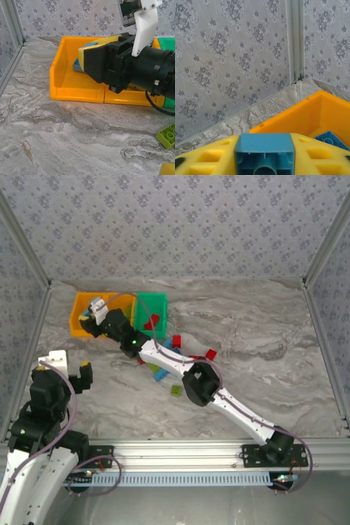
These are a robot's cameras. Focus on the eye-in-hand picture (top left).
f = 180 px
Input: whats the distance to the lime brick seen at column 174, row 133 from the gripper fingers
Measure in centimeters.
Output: The straight-line distance between the gripper tips and the lime brick seen at column 174, row 133 is 31.5 cm.
